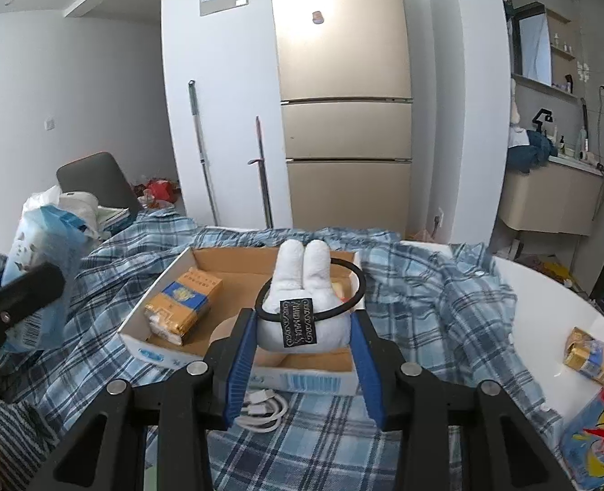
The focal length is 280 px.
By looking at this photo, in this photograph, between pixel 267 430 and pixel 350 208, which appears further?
pixel 350 208

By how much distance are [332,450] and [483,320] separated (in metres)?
0.183

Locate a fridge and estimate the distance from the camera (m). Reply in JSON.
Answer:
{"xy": [342, 102], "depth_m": 0.973}

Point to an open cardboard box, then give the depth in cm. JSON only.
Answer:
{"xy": [199, 336], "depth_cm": 28.6}

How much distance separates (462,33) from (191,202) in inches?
77.51

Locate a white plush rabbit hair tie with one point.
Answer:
[302, 305]

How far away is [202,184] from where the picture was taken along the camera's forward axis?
5.987ft

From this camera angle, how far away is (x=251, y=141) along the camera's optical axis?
161.4cm

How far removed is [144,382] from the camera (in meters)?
0.225

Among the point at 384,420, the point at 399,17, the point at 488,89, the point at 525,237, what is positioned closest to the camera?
the point at 384,420

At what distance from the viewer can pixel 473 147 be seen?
1.006m

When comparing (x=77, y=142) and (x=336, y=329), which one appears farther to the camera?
(x=77, y=142)

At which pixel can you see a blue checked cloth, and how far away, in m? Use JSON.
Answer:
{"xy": [428, 305], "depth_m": 0.302}

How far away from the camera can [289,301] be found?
4.46 inches

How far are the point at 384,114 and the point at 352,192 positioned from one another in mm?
357

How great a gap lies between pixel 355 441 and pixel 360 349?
0.482 ft

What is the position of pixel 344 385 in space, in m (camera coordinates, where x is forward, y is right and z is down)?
(0.207, 0.035, 0.116)

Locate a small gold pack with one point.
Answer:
(587, 353)

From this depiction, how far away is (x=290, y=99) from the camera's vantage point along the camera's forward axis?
1.001m

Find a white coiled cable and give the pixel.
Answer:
[263, 409]

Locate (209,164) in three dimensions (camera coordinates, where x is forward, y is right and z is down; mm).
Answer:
(1740, -624, -547)

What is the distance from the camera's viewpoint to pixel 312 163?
1117mm

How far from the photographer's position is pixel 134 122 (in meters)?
2.582
